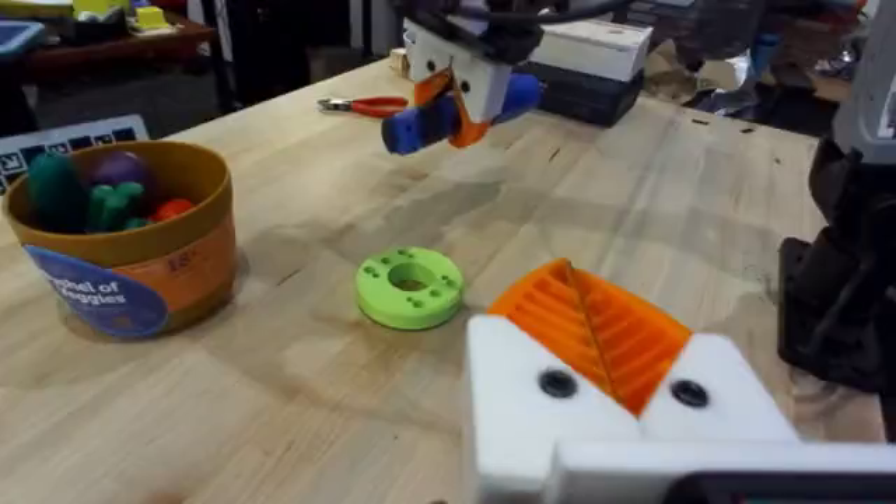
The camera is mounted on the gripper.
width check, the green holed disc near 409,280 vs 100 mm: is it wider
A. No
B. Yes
A. No
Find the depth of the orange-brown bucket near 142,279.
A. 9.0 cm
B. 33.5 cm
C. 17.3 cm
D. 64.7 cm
B. 33.5 cm
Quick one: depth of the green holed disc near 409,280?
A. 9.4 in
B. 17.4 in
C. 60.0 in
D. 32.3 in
B. 17.4 in
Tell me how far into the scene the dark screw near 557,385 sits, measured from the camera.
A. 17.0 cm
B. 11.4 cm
B. 11.4 cm
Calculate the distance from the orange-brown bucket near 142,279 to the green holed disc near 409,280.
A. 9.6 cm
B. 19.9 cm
B. 19.9 cm
